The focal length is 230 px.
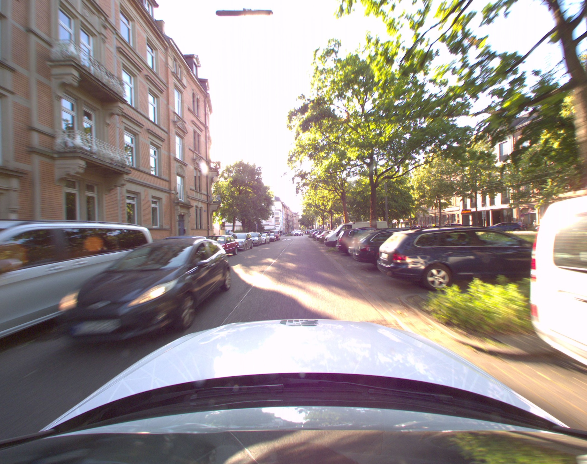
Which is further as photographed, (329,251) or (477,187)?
(477,187)

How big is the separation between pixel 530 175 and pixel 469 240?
3242 centimetres

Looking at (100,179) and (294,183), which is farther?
(294,183)

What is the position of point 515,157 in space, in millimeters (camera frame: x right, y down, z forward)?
(9784, -3235, 10186)

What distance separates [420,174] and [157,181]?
38094 millimetres

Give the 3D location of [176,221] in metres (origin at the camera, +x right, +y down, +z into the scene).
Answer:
(-9.10, -0.81, 18.45)

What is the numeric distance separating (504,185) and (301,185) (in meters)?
29.9

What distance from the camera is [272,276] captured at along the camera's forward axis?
7.87 meters

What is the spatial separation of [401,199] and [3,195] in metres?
32.9

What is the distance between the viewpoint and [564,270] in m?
2.15

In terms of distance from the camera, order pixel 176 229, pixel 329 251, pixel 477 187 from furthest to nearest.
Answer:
pixel 477 187 → pixel 176 229 → pixel 329 251

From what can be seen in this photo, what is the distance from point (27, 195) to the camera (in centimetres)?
869

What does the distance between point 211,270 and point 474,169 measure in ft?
141

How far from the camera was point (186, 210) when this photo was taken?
65.6 feet

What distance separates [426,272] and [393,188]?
1130 inches

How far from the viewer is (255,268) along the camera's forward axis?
988 centimetres

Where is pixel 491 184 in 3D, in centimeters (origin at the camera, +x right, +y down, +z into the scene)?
(2860, -673, 3346)

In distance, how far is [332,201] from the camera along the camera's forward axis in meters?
30.8

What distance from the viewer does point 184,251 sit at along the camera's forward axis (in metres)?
6.45

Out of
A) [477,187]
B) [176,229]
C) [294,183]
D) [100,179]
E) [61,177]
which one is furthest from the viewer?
[477,187]

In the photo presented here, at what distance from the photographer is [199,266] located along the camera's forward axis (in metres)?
4.69

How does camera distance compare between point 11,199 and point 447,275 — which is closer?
point 447,275

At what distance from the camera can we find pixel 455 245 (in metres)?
5.59
